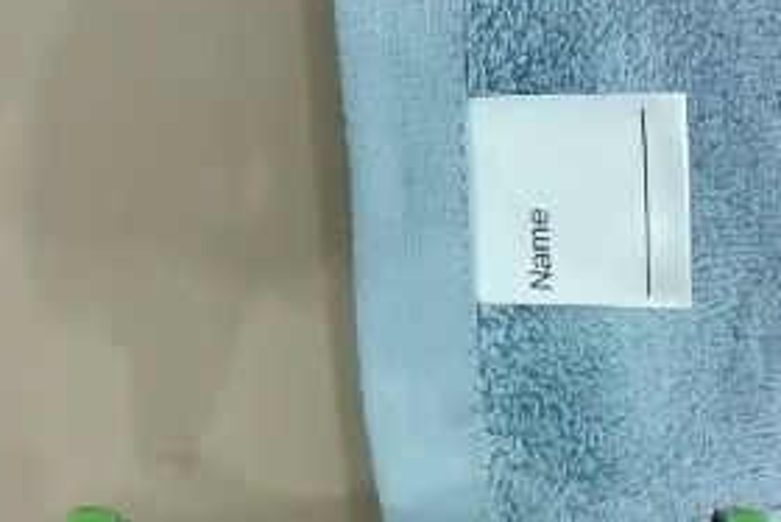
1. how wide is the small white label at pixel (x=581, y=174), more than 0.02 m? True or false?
true
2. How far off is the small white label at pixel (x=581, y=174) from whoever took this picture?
14.5 cm
